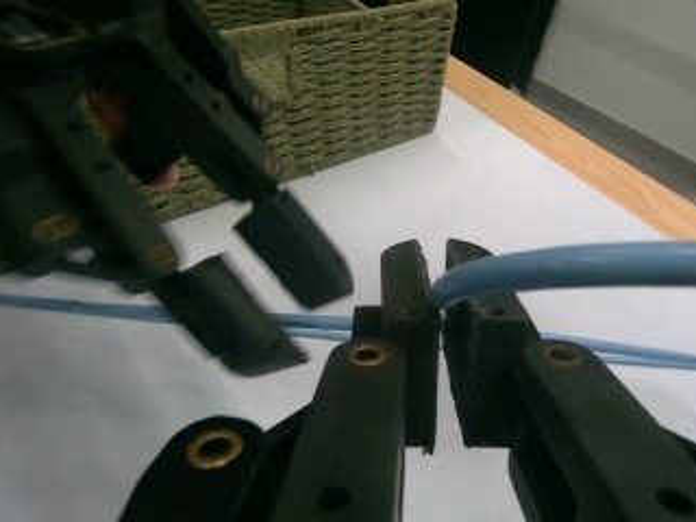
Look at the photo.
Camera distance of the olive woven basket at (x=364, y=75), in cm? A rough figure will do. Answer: Its depth is about 36 cm.
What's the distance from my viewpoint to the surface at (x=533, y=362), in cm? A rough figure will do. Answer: Approximately 7 cm.
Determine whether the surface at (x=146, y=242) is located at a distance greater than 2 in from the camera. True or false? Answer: True.
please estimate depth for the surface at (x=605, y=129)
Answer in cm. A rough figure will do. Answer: The depth is 146 cm.
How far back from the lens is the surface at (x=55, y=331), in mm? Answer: Its depth is about 286 mm.
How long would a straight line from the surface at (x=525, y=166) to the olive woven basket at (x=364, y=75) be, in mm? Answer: 169 mm or so.
